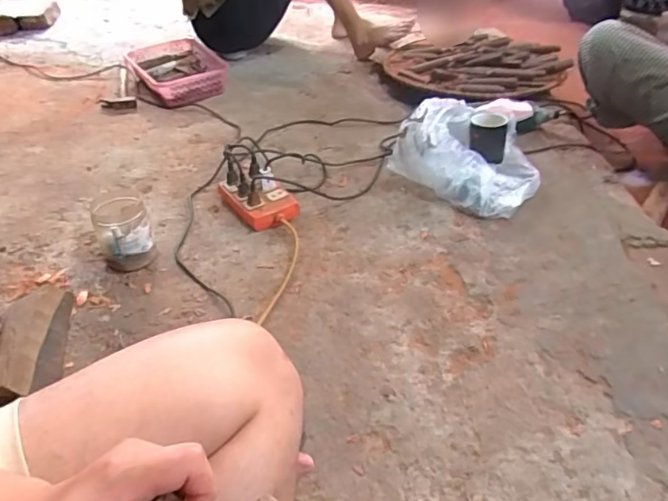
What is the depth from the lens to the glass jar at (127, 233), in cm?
96.8
